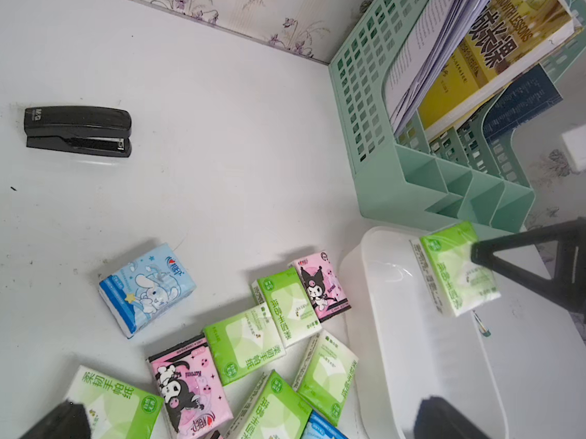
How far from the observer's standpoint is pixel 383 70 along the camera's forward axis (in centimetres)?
56.1

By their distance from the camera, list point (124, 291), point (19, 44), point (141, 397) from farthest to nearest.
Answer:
point (19, 44) > point (124, 291) > point (141, 397)

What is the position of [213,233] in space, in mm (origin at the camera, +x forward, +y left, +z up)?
(403, 96, -16)

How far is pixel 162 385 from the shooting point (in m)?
0.285

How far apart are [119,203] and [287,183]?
0.230 meters

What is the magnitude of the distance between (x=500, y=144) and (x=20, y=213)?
79.1 centimetres

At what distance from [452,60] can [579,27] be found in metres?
0.150

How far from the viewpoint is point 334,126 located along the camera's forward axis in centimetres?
62.0

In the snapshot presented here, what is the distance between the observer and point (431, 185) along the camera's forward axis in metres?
0.550

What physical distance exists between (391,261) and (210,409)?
307 millimetres

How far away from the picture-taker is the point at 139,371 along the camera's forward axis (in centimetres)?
30.3

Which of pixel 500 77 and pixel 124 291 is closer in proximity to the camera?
pixel 124 291

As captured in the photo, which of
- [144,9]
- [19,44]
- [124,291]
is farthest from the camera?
[144,9]

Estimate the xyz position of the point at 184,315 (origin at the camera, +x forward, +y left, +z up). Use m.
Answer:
(0.346, 0.112, -0.091)

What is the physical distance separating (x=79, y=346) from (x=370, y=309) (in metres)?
0.294

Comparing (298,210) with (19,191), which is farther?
(298,210)

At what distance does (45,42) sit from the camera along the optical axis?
400 millimetres

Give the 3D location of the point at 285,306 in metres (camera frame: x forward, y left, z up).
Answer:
(0.377, 0.010, -0.087)

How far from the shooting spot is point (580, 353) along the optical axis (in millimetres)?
676

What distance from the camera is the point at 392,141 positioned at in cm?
51.7

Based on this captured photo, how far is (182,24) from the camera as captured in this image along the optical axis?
21.26 inches

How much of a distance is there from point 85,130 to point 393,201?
0.401 meters

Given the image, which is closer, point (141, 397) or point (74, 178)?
point (141, 397)
